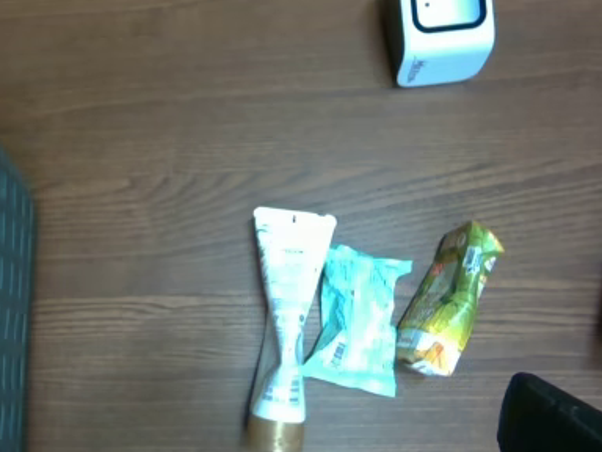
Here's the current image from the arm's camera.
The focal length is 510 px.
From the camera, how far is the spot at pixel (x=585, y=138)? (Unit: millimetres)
Around 571 mm.
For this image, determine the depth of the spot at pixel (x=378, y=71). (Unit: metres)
Approximately 0.570 m.
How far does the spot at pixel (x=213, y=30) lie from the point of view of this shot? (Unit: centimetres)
That's 56.6 cm.
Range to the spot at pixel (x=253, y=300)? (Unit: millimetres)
About 489 mm.
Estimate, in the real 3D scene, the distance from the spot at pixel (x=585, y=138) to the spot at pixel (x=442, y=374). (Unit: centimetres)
About 30.4 cm apart.
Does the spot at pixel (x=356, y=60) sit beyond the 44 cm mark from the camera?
Yes
